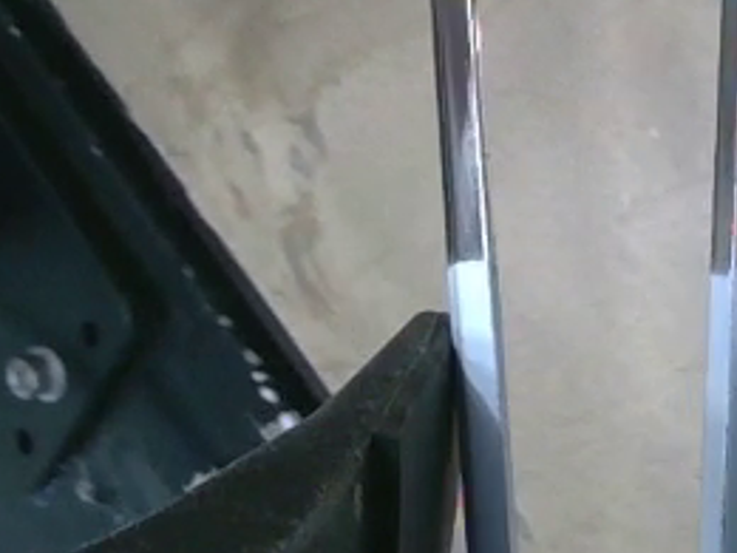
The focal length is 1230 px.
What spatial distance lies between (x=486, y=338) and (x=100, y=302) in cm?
17.3

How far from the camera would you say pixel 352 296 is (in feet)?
0.835

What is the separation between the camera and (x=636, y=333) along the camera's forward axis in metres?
0.210

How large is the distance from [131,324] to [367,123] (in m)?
0.077

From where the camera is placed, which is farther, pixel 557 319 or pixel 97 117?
pixel 97 117

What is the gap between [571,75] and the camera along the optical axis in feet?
0.691

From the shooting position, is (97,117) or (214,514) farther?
(97,117)

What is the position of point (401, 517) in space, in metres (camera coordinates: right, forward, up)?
(0.003, 0.099, -0.019)

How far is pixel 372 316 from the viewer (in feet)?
0.827

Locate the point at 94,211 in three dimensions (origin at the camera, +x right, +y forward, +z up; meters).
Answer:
(-0.060, 0.298, 0.015)

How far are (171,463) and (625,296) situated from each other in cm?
12.8

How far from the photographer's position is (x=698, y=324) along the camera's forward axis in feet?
0.659

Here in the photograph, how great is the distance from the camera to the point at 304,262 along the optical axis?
0.263 meters

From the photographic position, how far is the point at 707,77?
19.3 centimetres

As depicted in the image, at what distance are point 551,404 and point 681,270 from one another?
0.127 ft

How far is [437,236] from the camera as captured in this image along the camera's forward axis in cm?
23.7

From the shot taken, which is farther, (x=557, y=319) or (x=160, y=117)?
(x=160, y=117)

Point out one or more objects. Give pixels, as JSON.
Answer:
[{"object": "blades", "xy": [454, 77]}]
